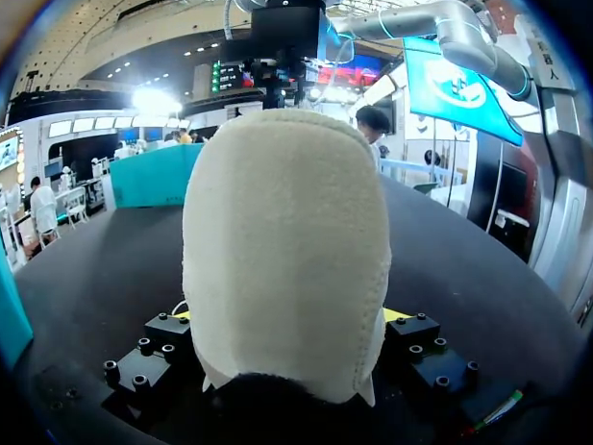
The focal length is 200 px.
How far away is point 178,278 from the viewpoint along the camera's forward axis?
0.173 metres

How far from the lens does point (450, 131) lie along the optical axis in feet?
8.293

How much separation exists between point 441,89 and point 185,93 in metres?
6.893

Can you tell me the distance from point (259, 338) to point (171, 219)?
1.200 feet

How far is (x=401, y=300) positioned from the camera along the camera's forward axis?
15.0 cm

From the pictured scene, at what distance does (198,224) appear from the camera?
5.1cm

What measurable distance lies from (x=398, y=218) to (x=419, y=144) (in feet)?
14.911

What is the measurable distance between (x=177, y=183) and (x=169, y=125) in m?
6.815

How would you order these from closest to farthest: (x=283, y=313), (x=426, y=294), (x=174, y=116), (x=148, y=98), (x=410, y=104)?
1. (x=283, y=313)
2. (x=426, y=294)
3. (x=410, y=104)
4. (x=148, y=98)
5. (x=174, y=116)

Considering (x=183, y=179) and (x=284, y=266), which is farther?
(x=183, y=179)

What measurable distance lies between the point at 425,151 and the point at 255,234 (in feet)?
15.317

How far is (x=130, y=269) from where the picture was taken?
0.175m

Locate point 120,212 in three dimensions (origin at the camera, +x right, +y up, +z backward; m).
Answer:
(-0.453, 0.029, -0.378)

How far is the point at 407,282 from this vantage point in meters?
0.173

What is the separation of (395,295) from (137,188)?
573 mm

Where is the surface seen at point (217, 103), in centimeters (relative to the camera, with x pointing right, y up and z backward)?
(-244.3, 376.0, -524.0)

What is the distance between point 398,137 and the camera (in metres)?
4.534

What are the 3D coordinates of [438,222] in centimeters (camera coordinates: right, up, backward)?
(28.2, 0.2, -33.2)

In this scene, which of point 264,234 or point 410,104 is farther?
point 410,104

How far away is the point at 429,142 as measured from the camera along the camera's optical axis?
3.344m

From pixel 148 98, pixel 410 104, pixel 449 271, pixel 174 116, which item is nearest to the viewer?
pixel 449 271

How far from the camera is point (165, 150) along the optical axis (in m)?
0.361

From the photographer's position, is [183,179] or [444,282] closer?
[444,282]
